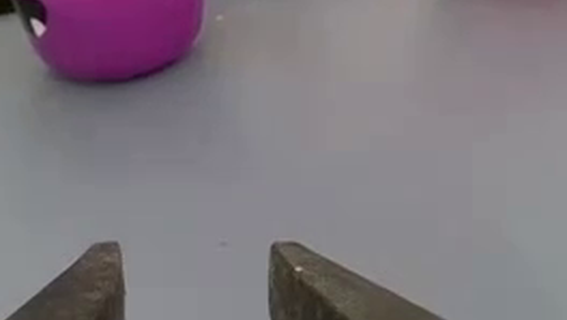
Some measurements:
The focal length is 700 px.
**Point x=314, y=5 from point x=228, y=166, distance in cm? Digits only.**
20.0

**Any idea how far point x=424, y=86 is from point x=166, y=119 in cm? Digits only.**
14.5

**Distance of point x=314, y=5 from the lens in cm? Digits only.**
51.6

**Point x=228, y=166 — depth in cm? Digits only.**
35.9

**How far apart are point x=228, y=1 and point x=527, y=306 in real space, point to point in cm? Digits only.**
33.5

